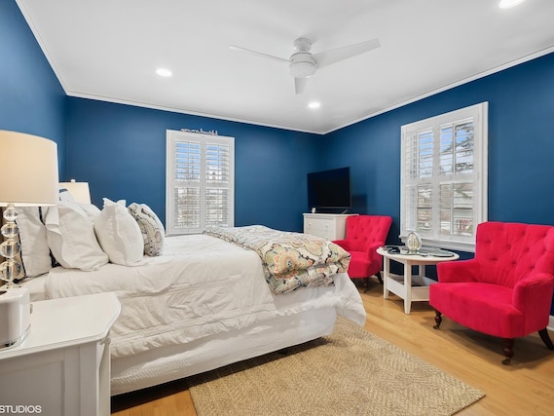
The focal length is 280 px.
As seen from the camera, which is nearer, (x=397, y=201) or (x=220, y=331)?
(x=220, y=331)

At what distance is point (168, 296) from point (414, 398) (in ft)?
5.32

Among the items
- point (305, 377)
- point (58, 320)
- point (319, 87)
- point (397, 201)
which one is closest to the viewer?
point (58, 320)

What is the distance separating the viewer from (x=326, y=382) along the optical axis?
185 centimetres

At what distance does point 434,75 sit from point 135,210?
3483mm

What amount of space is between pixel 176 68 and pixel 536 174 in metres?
3.90

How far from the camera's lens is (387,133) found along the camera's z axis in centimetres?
436

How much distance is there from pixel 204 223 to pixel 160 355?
305cm

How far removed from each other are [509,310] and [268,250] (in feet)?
5.94

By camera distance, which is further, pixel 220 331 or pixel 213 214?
pixel 213 214

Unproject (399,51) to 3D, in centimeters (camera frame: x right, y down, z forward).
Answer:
(120, -153, 272)

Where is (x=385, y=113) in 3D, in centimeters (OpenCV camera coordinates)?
(171, -150, 441)

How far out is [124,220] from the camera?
1.73 meters

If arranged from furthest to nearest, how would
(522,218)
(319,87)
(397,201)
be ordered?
(397,201)
(319,87)
(522,218)

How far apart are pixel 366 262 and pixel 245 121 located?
3.10m

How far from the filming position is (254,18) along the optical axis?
2222 mm

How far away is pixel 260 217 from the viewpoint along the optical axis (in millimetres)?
5111

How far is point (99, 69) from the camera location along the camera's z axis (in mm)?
3065

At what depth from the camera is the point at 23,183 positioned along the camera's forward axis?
101cm

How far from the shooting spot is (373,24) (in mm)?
2328

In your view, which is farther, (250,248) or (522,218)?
(522,218)

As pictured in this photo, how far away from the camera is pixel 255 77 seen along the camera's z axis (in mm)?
3235

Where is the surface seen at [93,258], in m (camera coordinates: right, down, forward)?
(-1.07, 0.30, 1.61)
